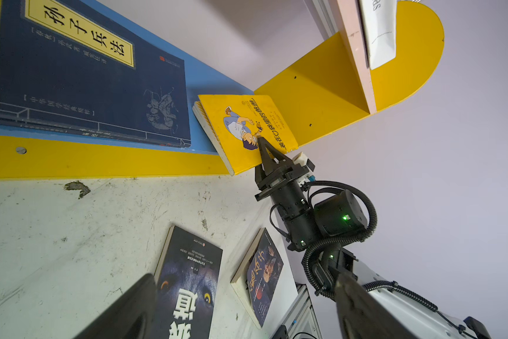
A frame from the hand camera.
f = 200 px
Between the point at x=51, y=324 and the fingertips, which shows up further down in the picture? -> the point at x=51, y=324
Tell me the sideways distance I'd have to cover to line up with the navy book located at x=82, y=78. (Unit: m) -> 0.165 metres left
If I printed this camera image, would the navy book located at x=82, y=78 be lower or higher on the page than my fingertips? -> higher
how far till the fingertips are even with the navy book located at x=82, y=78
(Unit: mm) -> 159 millimetres
